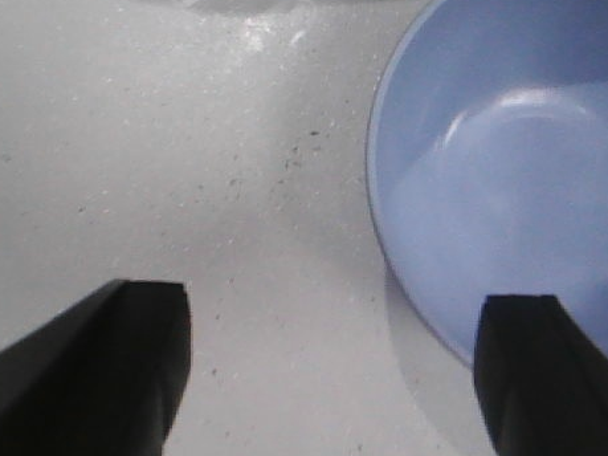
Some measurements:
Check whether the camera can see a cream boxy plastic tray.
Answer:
No.
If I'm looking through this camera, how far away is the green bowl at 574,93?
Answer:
Not found.
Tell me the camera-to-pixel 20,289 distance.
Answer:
23.8 cm.
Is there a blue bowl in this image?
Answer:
Yes.
